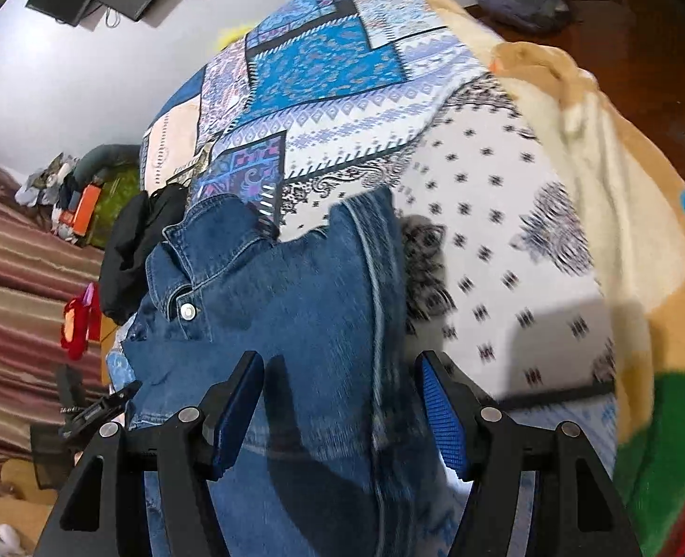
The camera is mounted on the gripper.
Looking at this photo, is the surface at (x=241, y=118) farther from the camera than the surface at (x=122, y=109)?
no

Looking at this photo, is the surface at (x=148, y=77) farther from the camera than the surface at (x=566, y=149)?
yes

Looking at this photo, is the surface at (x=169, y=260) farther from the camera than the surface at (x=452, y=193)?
yes

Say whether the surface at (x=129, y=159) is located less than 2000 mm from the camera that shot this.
yes

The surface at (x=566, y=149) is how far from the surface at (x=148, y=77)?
1648 mm

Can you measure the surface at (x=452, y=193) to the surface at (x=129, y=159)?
1856 mm

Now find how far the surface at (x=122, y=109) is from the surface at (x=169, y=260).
1533 mm

